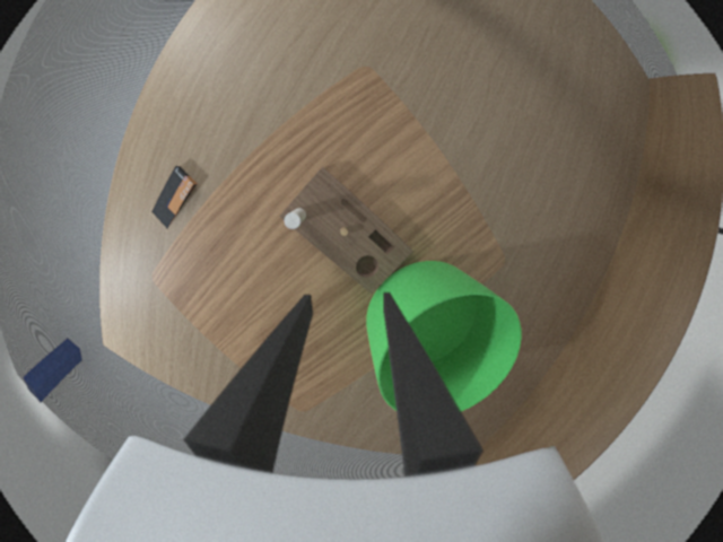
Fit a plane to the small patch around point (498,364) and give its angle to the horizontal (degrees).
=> 90
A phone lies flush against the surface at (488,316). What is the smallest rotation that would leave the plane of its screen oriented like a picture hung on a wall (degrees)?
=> 1
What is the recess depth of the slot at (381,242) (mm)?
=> 17
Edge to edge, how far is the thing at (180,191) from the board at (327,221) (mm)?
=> 144
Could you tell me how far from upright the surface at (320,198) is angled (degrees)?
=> 90
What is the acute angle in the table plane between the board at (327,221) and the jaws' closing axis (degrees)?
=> 45
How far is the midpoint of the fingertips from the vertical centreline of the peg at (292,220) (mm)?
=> 62
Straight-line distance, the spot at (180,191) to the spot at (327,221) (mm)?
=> 231
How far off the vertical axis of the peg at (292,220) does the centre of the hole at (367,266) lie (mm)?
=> 119
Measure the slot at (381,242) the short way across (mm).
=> 15
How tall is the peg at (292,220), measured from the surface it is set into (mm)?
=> 63
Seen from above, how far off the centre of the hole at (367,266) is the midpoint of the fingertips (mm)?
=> 59
